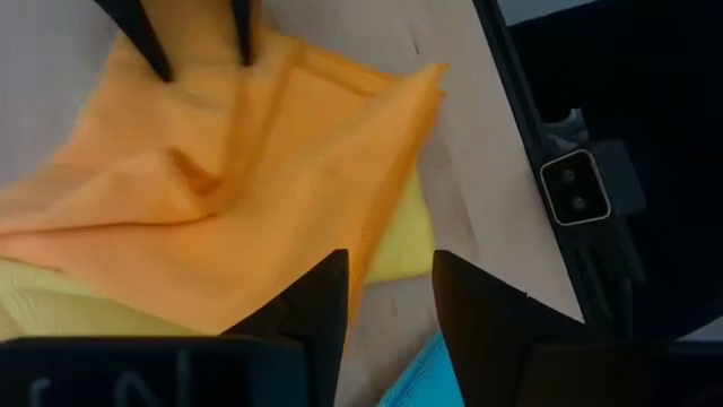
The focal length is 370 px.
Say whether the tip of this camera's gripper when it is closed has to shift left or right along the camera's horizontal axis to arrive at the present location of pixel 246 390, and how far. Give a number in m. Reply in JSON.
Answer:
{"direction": "left", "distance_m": 0.022}

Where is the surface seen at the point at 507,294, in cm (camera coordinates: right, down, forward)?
(3.0, 1.8, 7.5)

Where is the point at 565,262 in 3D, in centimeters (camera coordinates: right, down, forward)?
(13.7, 3.8, 24.8)

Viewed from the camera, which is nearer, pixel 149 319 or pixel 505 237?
pixel 149 319

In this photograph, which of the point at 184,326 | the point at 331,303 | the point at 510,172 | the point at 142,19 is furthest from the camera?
the point at 510,172

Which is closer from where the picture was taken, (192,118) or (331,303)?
(331,303)

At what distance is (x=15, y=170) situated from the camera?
8.38 inches

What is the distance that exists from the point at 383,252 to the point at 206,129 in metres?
0.131

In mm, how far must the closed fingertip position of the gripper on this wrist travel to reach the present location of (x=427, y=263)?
128

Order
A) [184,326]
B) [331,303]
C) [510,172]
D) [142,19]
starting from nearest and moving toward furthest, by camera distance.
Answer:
[331,303]
[184,326]
[142,19]
[510,172]

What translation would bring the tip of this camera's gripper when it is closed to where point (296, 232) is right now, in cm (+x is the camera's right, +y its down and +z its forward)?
(-4.9, -0.4, 10.1)

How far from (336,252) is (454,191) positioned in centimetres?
16.2

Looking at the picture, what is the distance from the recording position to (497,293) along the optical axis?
0.075m

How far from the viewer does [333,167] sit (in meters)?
0.218

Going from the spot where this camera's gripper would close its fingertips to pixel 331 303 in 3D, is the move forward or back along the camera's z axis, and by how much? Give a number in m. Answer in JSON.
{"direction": "back", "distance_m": 0.037}

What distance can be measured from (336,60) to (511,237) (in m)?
0.169

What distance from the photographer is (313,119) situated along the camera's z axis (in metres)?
0.238

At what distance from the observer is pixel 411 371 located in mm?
199

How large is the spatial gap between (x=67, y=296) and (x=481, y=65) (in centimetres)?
30.1

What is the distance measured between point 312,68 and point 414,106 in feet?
0.253

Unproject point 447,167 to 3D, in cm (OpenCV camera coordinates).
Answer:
(5.7, -2.7, 25.1)

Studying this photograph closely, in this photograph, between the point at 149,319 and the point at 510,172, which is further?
the point at 510,172

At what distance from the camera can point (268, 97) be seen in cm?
23.4

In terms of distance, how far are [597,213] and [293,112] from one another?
0.641 feet

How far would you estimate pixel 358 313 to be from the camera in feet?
0.729

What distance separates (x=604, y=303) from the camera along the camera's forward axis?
0.784 ft

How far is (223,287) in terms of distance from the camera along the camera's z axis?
0.648ft
